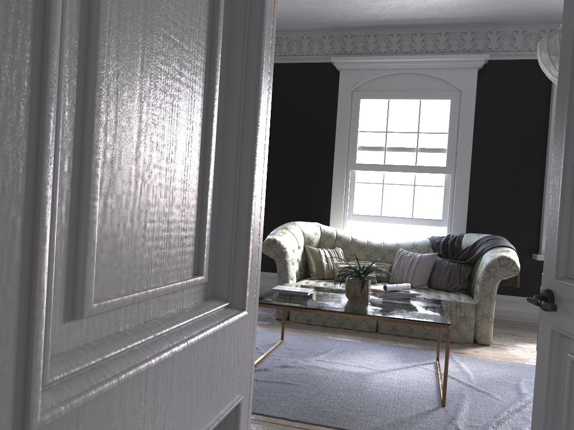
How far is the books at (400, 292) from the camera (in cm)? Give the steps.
Edges: (381, 291), (419, 293)
Real size ≈ 32.6 cm
Size in the image = √((419 − 381)² + (293 − 291)²) = 38 px
Focal length ≈ 500 px
Depth = focal length × real size / size in the image = 500 × 32.6 / 38 = 428.9 cm
